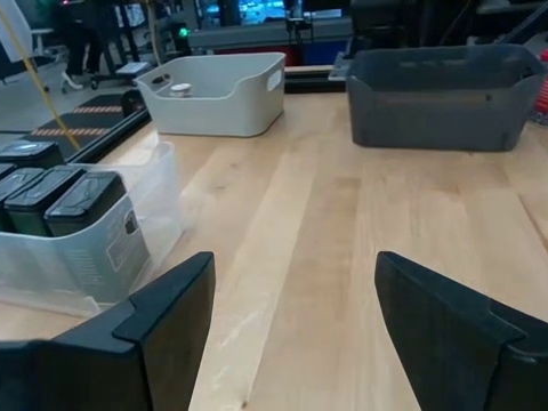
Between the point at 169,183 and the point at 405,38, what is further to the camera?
the point at 405,38

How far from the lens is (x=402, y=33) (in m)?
0.57

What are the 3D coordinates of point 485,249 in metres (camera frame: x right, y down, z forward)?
(0.162, 0.034, 0.288)

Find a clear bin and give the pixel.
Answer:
(148, 188)

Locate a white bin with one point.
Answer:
(214, 94)

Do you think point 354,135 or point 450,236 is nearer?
point 450,236

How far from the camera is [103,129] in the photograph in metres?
3.00

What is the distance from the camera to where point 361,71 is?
52.0cm

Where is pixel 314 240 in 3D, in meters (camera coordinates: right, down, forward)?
(0.034, 0.030, 0.316)

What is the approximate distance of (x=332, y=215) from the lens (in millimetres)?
344

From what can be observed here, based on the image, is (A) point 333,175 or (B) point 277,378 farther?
(A) point 333,175

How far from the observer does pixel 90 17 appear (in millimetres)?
4005

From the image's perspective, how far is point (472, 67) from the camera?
19.37 inches

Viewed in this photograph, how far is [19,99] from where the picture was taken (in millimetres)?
4180

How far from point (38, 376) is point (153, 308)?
0.03m

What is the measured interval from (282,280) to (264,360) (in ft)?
0.22

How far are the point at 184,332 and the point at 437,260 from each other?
0.25m

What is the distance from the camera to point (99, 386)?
1.85 inches

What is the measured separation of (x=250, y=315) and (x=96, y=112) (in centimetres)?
367.5
